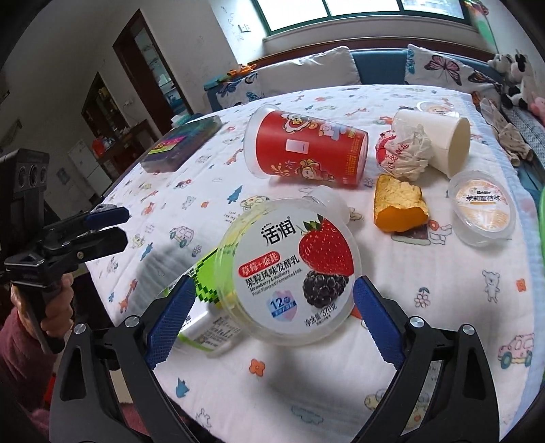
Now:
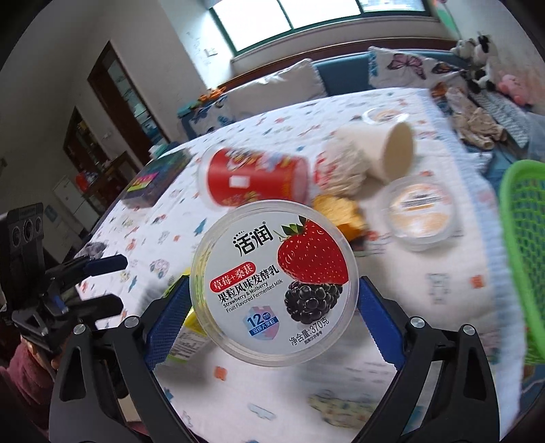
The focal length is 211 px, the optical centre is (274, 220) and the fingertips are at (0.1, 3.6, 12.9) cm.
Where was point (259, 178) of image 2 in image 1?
[319, 145]
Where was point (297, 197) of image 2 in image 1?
[358, 174]
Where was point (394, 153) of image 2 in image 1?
[455, 146]
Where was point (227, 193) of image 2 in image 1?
[277, 158]
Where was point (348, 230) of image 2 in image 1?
[419, 215]
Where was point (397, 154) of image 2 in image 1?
[457, 148]
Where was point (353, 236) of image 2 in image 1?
[418, 222]
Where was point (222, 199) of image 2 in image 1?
[270, 165]
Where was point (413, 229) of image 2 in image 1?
[479, 223]
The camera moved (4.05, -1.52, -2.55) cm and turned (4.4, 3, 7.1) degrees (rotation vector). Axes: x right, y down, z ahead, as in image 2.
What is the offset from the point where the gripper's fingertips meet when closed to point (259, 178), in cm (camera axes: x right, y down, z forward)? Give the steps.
Match in image 1: (319, 145)
Lens distortion: too large to triangulate
Depth by eye ~ 21.2 cm
Right of the camera = (x - centre x) * depth / focal length = (259 - 274) * 21.2 / 211 = -1.5 cm
Down from the camera = (y - centre y) * depth / focal length = (178 - 220) * 21.2 / 211 = -4.2 cm
From the fingertips = (right, down, depth) - fingertips = (-1.5, -4.2, 21.2) - (0.1, 3.6, 12.9) = (-1.6, -7.8, 8.3) cm
Between the fingers? no
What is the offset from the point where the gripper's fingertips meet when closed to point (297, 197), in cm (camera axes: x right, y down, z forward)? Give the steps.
Match in image 1: (358, 174)
Lens distortion: too large to triangulate
Depth by eye ~ 21.1 cm
Right of the camera = (x - centre x) * depth / focal length = (297 - 274) * 21.1 / 211 = 2.3 cm
Down from the camera = (y - centre y) * depth / focal length = (197 - 220) * 21.1 / 211 = -2.3 cm
From the fingertips = (right, down, depth) - fingertips = (2.3, -2.3, 21.1) - (0.1, 3.6, 12.9) = (2.2, -5.9, 8.2) cm
Between the fingers? no
